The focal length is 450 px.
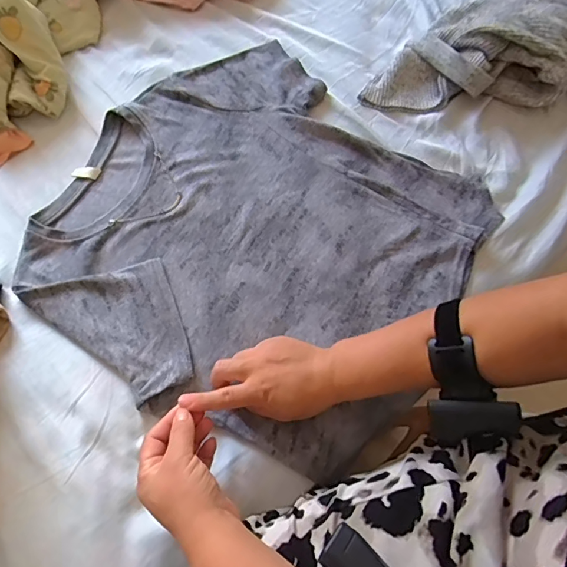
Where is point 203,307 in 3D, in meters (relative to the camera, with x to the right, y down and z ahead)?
(-0.093, 0.027, 0.512)

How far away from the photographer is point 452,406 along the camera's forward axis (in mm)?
391

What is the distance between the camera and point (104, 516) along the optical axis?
0.419 meters

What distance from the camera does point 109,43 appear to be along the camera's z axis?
66.4cm

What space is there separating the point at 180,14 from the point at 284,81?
219 millimetres

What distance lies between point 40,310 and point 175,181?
227 mm

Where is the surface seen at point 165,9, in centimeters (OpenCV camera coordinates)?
(-18.9, -43.6, 70.2)

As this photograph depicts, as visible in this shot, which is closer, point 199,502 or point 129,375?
point 199,502

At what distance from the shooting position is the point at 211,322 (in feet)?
1.663

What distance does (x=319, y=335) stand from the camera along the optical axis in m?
0.510

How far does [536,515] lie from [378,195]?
1.244ft

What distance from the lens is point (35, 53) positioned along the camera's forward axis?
577 mm

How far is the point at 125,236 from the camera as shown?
21.17 inches

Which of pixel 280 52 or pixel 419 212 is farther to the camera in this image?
pixel 280 52

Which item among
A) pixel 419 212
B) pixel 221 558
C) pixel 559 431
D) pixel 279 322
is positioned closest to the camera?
pixel 221 558

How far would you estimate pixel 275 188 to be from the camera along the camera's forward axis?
584 mm

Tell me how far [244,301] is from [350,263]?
13.7 cm

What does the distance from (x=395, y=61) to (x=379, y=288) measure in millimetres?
353

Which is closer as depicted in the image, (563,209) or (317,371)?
(317,371)

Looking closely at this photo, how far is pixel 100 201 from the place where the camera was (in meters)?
0.556

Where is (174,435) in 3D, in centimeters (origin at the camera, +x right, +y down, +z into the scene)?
(-9.4, 13.1, 38.1)

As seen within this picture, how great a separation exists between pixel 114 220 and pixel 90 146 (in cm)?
12.7

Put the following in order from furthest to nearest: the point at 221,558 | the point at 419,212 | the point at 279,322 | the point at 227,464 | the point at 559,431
the point at 419,212
the point at 279,322
the point at 227,464
the point at 559,431
the point at 221,558
